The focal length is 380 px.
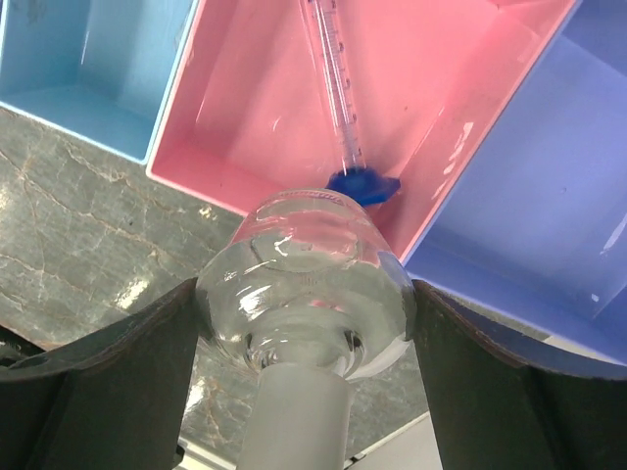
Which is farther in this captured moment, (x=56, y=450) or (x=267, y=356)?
(x=267, y=356)

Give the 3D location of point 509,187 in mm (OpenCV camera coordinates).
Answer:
(145, -35, 279)

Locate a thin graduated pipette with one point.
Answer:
(328,73)

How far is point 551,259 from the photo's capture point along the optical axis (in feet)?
1.01

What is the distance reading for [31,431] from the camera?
0.186ft

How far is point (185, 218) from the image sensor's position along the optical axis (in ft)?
0.94

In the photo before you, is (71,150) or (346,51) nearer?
(346,51)

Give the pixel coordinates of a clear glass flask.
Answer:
(306, 284)

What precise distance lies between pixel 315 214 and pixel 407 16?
0.539 feet

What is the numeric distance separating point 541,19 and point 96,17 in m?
0.24

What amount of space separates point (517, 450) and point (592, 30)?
0.24 metres

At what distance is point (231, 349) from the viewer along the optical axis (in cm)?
12.6

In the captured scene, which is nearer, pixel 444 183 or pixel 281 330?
pixel 281 330

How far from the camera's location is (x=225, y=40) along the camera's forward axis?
23.1 centimetres

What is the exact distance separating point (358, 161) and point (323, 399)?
0.571ft

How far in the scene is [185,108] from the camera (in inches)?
8.24

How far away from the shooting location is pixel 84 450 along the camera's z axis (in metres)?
0.07

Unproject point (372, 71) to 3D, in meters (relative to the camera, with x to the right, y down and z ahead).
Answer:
(0.039, -0.103, 0.241)

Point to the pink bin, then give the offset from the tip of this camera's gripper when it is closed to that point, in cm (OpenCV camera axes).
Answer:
[236,88], offset (-4.6, -11.5, 9.5)

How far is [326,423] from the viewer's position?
3.96 inches
